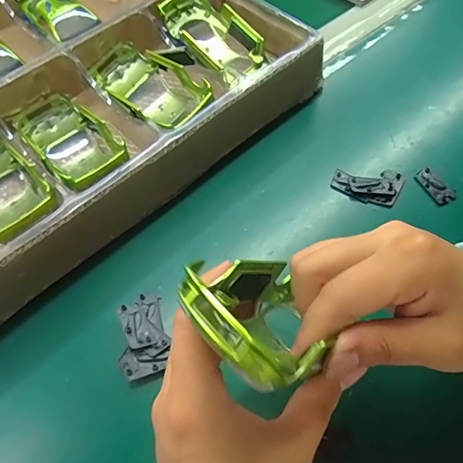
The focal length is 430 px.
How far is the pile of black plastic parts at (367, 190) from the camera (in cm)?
33.9
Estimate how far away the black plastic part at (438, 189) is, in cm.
33.6
